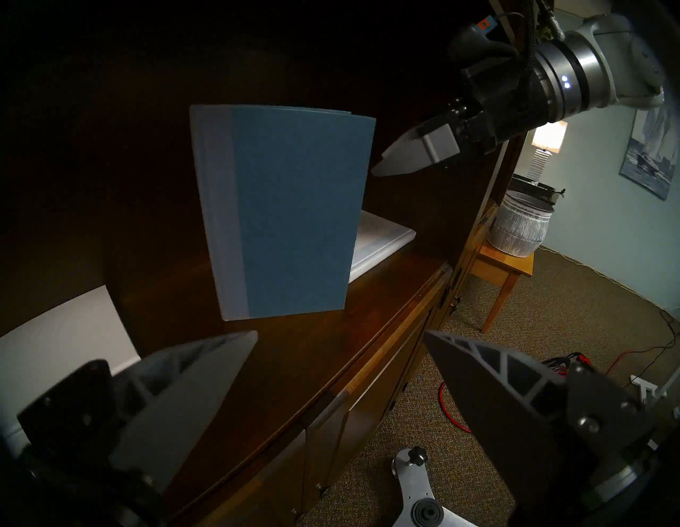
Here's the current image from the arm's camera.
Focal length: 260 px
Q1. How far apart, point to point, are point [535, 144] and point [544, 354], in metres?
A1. 1.820 metres

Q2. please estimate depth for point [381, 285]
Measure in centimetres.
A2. 41.7 centimetres

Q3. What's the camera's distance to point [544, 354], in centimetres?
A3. 132.0 centimetres

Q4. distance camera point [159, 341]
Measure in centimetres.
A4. 27.6 centimetres

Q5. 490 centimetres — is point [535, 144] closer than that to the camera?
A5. yes

